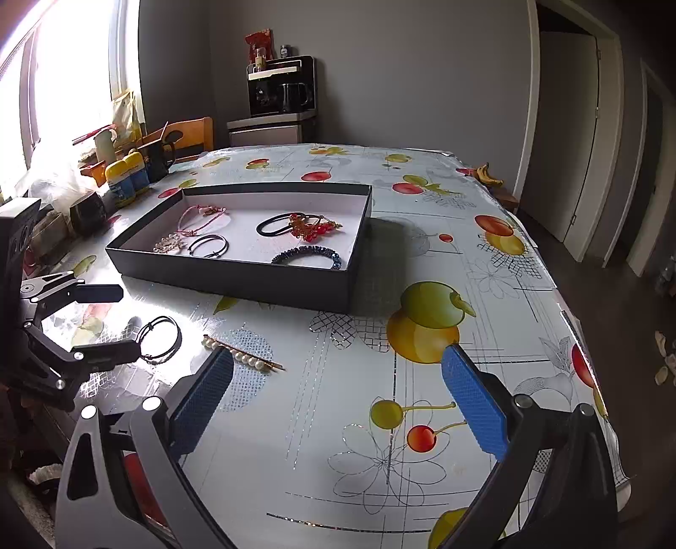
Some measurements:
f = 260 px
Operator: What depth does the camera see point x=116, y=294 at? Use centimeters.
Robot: The camera is 18.5 cm from point x=116, y=294.
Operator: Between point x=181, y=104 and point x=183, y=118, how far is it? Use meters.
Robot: approx 0.088 m
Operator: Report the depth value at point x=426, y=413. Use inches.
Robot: About 5.2 in from the camera.
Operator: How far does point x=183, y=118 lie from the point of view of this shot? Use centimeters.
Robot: I'd say 108.6 cm.
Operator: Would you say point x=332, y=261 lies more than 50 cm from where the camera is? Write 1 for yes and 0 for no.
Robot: 0
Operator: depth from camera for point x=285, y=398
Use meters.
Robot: The depth is 0.143 m.
